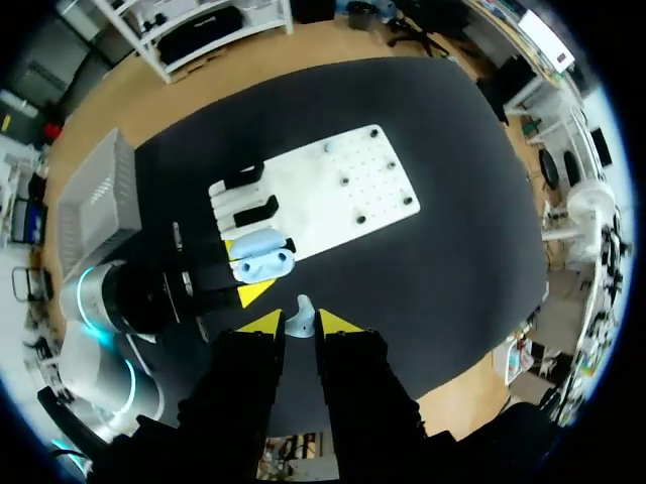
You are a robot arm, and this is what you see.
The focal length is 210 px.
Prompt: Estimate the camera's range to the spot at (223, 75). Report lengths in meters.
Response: Approximately 1.181 meters

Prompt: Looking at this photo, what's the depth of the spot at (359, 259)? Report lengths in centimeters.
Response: Approximately 29.7 centimeters

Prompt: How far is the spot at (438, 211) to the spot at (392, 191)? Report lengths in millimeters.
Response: Approximately 87 millimeters

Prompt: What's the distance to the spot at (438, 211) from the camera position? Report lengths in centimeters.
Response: Approximately 29.6 centimeters

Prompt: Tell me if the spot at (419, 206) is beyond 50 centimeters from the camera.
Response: No

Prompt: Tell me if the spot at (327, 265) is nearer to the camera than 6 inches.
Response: No

